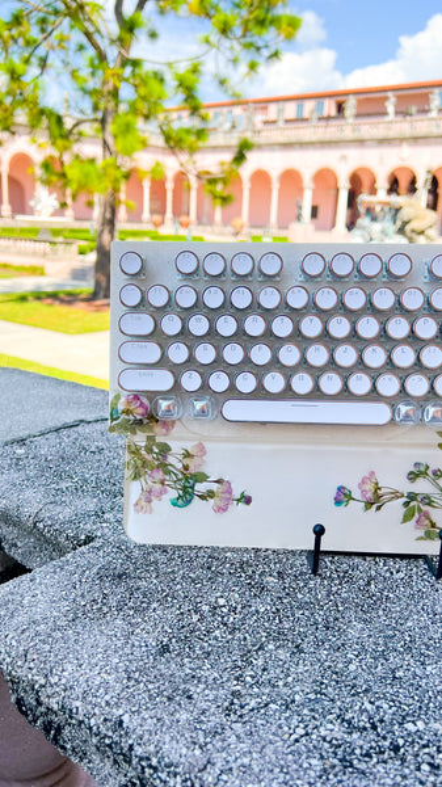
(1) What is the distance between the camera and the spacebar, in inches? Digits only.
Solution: 27.7
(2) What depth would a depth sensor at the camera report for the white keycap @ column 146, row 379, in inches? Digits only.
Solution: 27.6
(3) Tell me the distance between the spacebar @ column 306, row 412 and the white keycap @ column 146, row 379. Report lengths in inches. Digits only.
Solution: 4.6
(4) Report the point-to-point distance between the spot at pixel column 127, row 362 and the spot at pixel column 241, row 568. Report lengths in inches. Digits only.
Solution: 6.7
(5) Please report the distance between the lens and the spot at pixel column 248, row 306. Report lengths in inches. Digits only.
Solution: 27.4
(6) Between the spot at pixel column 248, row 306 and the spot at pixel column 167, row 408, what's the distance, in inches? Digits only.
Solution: 3.7
